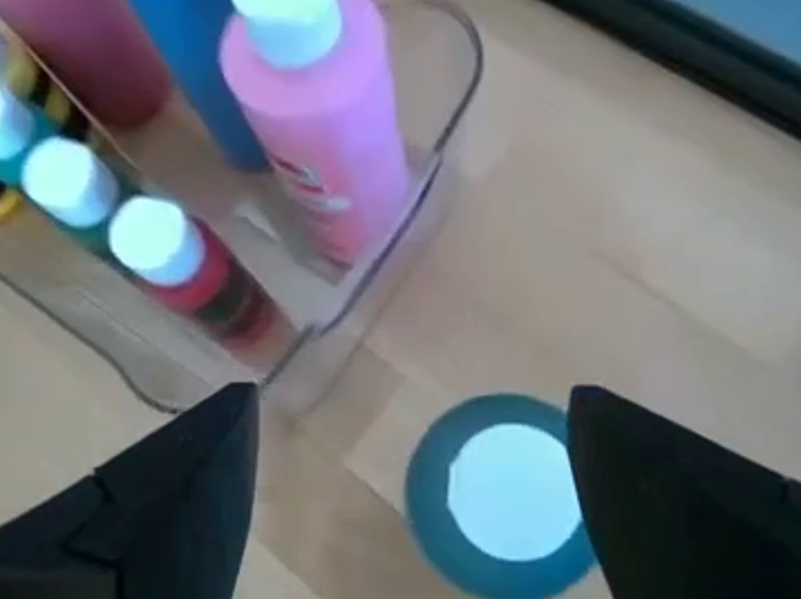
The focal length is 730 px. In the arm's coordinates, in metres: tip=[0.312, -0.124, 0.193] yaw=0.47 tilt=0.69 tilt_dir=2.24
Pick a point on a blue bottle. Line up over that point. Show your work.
Blue bottle: at (509, 499)
Spot straight below the gripper: (441, 454)
Offset right in the picture ≈ 0.014 m
Offset up in the picture ≈ -0.010 m
Picture right, in the arm's axes = (cos(yaw), sin(yaw)) = (cos(0.47), sin(0.47)) = (0.892, 0.453)
Picture up, in the arm's axes = (-sin(yaw), cos(yaw)) = (-0.453, 0.892)
Move = offset right × picture right + offset up × picture up = 0.014 × (0.892, 0.453) + (-0.010) × (-0.453, 0.892) = (0.017, -0.003) m
Target = tip + move = (0.312, -0.124) + (0.017, -0.003) = (0.329, -0.127) m
Length of the move = √(0.017² + (-0.003)²) = 0.017 m
Lined up to begin with (within 0.02 m)? 0.017 < 0.02, so yes
